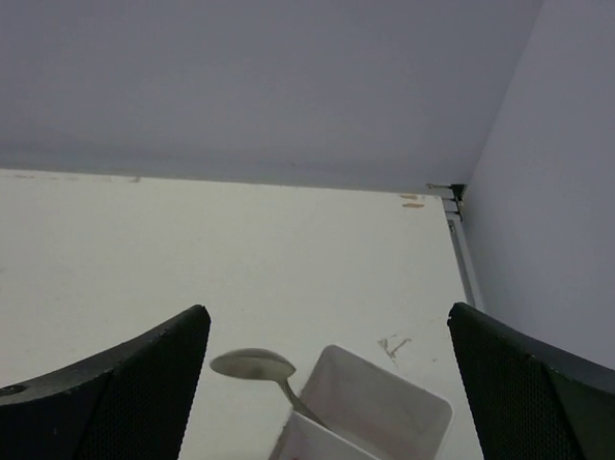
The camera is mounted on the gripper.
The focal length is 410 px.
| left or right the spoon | left |
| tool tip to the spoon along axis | 18 millimetres |
